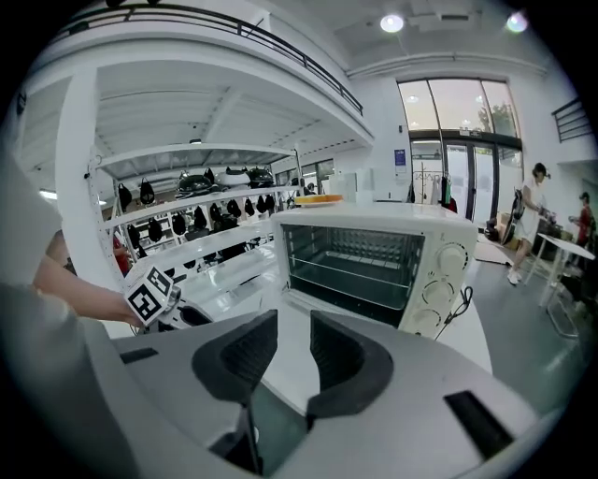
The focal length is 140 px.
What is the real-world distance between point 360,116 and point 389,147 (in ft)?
4.454

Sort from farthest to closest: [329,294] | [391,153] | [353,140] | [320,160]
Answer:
1. [320,160]
2. [353,140]
3. [391,153]
4. [329,294]

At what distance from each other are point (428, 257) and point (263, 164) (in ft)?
7.025

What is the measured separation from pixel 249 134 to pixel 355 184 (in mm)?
3057

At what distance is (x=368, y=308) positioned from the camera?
31.3cm

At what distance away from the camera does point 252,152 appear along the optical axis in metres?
1.214

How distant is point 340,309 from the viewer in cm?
33.7

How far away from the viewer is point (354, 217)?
0.757ft

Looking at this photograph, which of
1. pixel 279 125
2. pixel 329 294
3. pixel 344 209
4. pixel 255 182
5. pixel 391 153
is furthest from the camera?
pixel 391 153

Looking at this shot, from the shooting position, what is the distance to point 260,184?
1.337 m

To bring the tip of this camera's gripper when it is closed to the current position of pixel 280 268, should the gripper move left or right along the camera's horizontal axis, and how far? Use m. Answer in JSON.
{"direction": "left", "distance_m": 0.042}

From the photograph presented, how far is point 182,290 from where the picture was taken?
1.143 metres

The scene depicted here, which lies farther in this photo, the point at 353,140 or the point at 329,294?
the point at 353,140

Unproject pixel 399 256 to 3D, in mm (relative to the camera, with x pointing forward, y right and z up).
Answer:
(394, 329, -49)

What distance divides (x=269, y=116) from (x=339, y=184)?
8.946 ft

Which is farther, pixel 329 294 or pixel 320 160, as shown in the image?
pixel 320 160

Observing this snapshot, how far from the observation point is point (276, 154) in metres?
1.446

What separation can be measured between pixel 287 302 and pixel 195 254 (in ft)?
3.040

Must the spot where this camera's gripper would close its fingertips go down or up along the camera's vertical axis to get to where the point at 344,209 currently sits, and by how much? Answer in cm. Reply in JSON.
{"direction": "up", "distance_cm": 12.7}

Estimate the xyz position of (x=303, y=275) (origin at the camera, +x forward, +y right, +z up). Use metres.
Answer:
(0.405, 0.018, -0.100)

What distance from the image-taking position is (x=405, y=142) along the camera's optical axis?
8.955ft

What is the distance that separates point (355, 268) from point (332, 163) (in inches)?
199.92

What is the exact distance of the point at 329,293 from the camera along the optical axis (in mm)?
386

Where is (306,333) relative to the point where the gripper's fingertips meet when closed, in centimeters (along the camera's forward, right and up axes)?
(20.1, 3.1, -17.1)

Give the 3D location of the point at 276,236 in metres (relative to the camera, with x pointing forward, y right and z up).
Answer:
(0.381, -0.058, 0.015)

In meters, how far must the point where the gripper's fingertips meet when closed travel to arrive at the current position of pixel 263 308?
0.355

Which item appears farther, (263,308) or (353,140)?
(353,140)
